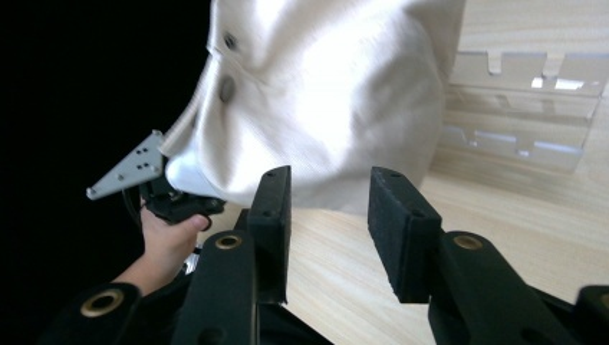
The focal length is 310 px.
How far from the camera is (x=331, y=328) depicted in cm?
35.1

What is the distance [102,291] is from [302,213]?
34.5cm

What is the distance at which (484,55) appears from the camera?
30.4cm

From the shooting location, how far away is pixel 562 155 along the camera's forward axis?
254 millimetres

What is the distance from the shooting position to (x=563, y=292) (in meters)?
0.240

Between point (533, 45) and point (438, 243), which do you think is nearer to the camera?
point (438, 243)

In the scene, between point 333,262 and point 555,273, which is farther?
point 333,262

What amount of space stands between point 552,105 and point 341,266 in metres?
0.254

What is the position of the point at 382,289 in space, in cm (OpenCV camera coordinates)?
(8.2, 12.3, 32.5)

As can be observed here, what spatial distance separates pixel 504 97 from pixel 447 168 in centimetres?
8.2

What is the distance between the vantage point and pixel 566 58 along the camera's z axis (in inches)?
10.40

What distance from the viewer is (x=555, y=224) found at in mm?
250

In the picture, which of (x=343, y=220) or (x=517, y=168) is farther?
(x=343, y=220)

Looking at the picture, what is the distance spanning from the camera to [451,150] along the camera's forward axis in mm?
308

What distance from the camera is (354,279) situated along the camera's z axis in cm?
34.6

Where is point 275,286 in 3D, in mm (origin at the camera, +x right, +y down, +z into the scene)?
(-7, 30, 81)

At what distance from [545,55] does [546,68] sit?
13 millimetres
